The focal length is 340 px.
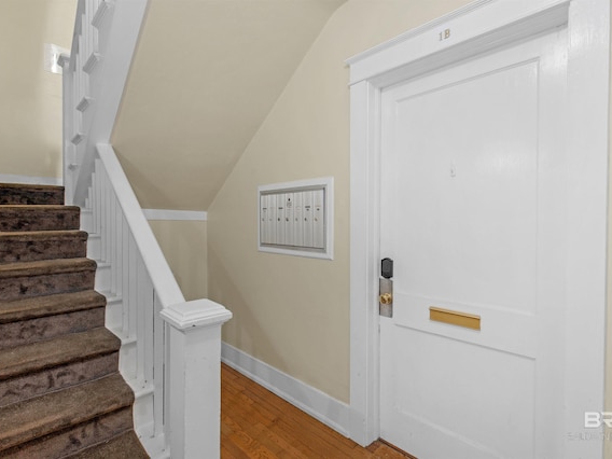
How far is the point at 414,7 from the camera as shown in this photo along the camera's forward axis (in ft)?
5.37

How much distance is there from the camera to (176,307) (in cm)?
118

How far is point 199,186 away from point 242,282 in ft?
2.90

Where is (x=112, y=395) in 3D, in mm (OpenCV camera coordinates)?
(-810, 698, 1437)

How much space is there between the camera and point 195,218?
3.15 metres

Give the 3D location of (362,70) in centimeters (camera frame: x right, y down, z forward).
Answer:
(31, -86, 182)

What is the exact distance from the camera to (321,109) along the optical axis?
208cm

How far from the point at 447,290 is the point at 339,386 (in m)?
0.88

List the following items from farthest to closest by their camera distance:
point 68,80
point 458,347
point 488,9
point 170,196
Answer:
1. point 170,196
2. point 68,80
3. point 458,347
4. point 488,9

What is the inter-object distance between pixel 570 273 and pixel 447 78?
1012 mm

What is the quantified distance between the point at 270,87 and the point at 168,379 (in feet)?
6.00

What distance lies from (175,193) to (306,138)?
1.29m

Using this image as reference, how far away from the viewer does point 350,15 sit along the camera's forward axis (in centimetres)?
192

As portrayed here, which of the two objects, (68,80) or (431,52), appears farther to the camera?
(68,80)

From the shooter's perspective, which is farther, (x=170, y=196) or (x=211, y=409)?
(x=170, y=196)

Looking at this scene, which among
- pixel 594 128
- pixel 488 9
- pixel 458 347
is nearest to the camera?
pixel 594 128

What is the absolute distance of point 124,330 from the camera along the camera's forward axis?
1.74 metres

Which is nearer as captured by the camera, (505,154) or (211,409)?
(211,409)

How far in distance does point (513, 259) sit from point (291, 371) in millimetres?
1578

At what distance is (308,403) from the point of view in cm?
218

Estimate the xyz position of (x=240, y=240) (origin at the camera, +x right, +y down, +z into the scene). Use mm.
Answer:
(-536, 93, 2806)

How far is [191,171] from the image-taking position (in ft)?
8.74

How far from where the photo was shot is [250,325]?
2705mm
